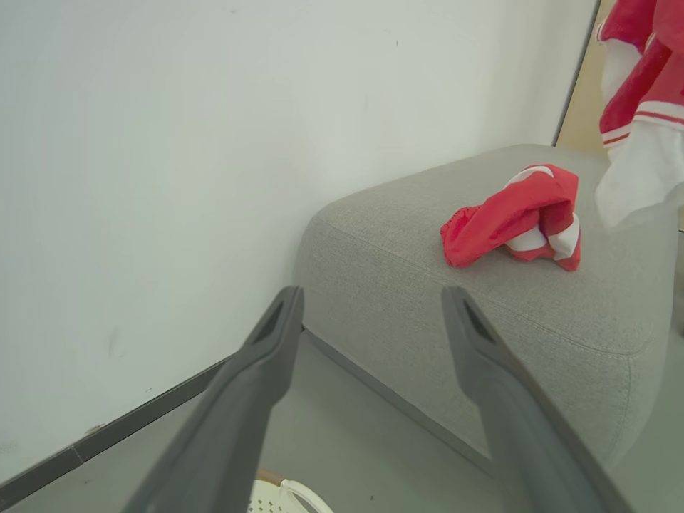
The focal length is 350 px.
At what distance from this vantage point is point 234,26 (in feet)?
1.469

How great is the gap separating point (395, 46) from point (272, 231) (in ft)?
1.385

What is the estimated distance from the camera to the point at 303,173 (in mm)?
631

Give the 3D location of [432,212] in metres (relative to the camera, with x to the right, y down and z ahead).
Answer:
(0.146, -0.070, 0.546)

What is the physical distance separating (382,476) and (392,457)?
3.6 cm

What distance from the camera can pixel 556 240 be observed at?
387 millimetres

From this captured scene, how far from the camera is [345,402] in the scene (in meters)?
0.667

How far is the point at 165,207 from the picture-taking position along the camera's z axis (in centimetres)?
49.5

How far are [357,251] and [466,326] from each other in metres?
0.447

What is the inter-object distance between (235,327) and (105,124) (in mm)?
398

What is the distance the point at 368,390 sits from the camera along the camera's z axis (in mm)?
690

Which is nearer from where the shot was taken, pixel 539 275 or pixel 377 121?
pixel 539 275

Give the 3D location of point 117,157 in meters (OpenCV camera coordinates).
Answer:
(-0.265, -0.117, 0.430)

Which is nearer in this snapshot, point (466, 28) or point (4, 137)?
point (4, 137)

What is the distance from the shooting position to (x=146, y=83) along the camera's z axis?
41.5 cm

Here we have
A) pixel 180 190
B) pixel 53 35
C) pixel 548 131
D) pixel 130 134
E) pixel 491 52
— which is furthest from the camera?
pixel 548 131

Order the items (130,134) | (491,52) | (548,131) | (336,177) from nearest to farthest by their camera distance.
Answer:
(130,134)
(336,177)
(491,52)
(548,131)

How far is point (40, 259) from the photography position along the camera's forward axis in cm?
42.2

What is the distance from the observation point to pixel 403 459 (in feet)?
1.881

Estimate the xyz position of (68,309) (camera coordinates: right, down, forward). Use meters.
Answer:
(-0.343, 0.067, 0.466)

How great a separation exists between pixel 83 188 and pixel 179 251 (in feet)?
0.485

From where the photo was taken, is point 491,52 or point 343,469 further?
point 491,52

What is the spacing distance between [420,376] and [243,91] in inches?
18.63
